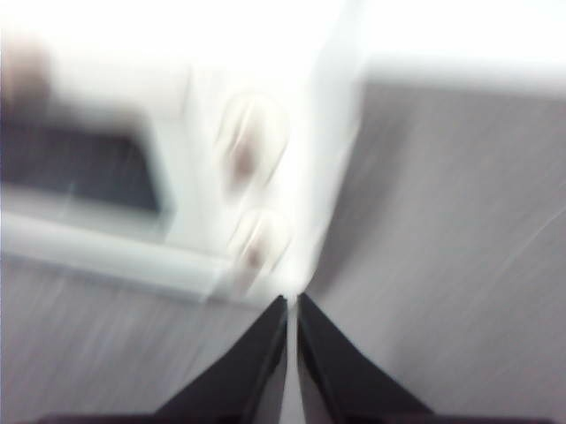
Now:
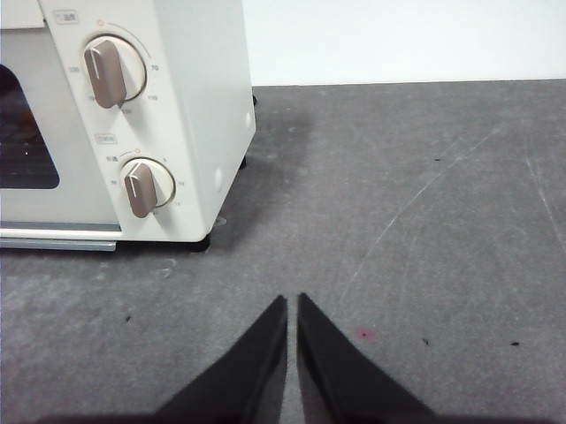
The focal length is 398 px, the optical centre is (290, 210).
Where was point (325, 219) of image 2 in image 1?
[421, 265]
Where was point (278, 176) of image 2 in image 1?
[370, 199]
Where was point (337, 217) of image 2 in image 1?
[434, 264]
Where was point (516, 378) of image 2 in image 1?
out of view
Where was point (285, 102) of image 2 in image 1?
[376, 97]
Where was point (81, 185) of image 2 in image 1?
[196, 223]
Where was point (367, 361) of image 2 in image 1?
on the gripper
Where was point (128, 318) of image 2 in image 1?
hidden
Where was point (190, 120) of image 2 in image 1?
[315, 186]
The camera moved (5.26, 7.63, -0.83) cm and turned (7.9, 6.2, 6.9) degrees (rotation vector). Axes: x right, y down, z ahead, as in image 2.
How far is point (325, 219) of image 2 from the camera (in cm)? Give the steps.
Same point in image 1: (421, 265)
Lens distortion: small
Without the rotation = (421, 265) rotated by (-7.9, -6.2, -6.9) degrees = (386, 306)
Disparity in y = 306 - 219 = 87 px
Pixels from centre = 306 - 210 = 96 px
Depth = (focal length · move down - pixels from centre · move ahead) / disparity = (398 · 7.63 - 96 · (-0.83)) / 87 = (3036.74 - (-79.68)) / 87 = 3116.42 / 87 = 35.8 cm
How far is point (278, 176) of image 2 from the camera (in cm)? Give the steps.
Same point in image 1: (370, 199)
Lens distortion: small
Without the rotation = (370, 199) rotated by (-7.9, -6.2, -6.9) degrees = (328, 247)
Disparity in y = 247 - 176 = 71 px
Pixels from centre = 247 - 210 = 37 px
Depth = (focal length · move down - pixels from centre · move ahead) / disparity = (398 · 7.63 - 37 · (-0.83)) / 71 = (3036.74 - (-30.71)) / 71 = 3067.45 / 71 = 43.2 cm
